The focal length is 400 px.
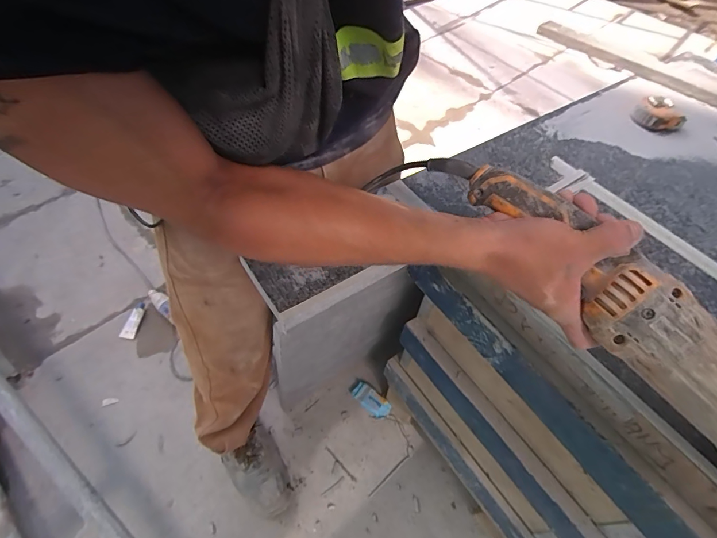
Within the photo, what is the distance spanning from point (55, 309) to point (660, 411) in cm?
137.3

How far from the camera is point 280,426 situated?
101.9 centimetres

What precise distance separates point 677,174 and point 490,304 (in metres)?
0.32

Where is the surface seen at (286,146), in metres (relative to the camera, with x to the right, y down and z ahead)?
(-0.055, -0.094, 0.304)

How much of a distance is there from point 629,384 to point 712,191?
34.5cm

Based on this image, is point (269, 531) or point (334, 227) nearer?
point (334, 227)

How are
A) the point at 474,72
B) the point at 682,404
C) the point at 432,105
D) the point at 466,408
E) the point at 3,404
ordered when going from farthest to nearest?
the point at 474,72 > the point at 432,105 > the point at 3,404 > the point at 466,408 > the point at 682,404

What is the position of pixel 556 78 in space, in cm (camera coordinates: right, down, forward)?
(108.9, -104.8, 217.5)

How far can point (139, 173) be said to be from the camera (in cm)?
25.4

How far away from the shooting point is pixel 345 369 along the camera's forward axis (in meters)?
1.12

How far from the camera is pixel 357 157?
560mm

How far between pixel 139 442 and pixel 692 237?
116.1 cm

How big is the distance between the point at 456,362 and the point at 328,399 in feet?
1.67

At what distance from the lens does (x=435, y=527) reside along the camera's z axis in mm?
908

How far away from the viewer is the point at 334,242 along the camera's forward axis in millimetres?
305

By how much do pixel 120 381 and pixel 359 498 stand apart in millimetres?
694

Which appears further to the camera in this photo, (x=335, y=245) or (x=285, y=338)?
(x=285, y=338)

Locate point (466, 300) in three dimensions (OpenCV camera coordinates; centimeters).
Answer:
(14.6, 4.2, 53.3)

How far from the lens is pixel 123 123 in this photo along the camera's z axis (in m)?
0.22

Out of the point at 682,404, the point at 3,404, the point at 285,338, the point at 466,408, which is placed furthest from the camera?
the point at 3,404

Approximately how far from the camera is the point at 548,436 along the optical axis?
55.8 cm

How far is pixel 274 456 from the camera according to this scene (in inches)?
36.79

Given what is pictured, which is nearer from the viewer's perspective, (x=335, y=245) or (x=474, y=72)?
(x=335, y=245)
